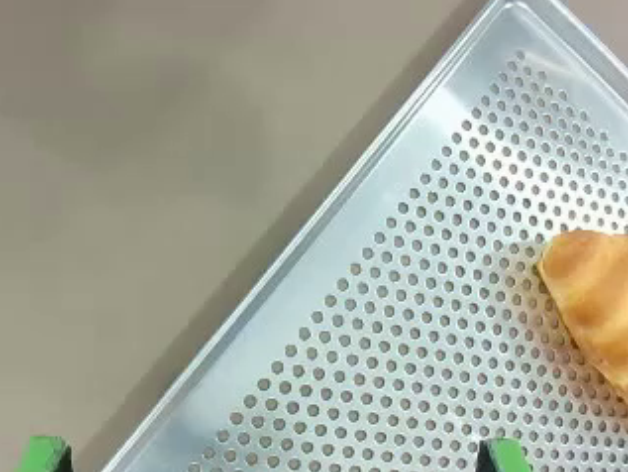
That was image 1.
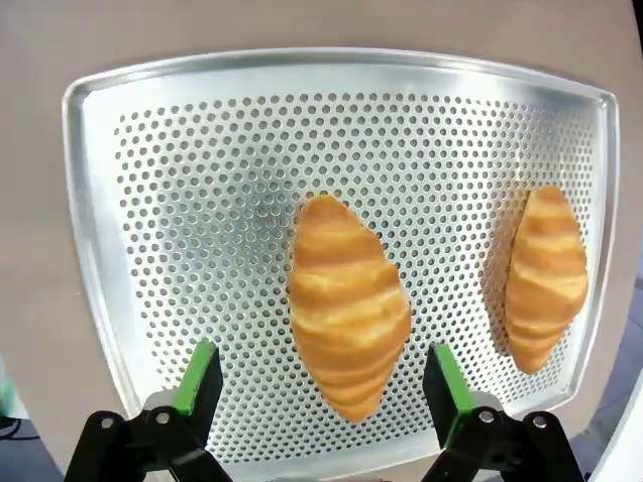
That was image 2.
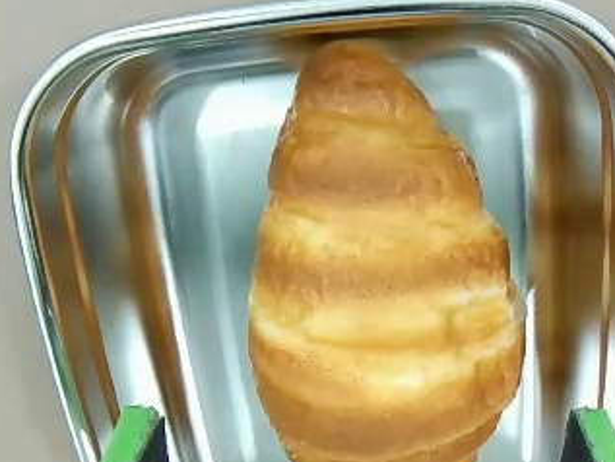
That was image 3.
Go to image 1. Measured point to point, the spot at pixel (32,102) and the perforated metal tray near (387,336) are 165 mm apart.
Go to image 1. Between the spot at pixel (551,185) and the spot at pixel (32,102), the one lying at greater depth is the spot at pixel (551,185).
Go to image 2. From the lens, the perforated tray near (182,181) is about 194 mm away.
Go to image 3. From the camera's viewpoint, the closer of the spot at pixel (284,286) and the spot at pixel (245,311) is the spot at pixel (284,286).
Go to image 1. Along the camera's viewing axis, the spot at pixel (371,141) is 288 mm out.
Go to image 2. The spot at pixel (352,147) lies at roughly 205 mm from the camera.
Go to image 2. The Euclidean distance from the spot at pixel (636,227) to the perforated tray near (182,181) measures 406 mm.
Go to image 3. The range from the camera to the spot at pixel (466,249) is 150 mm.
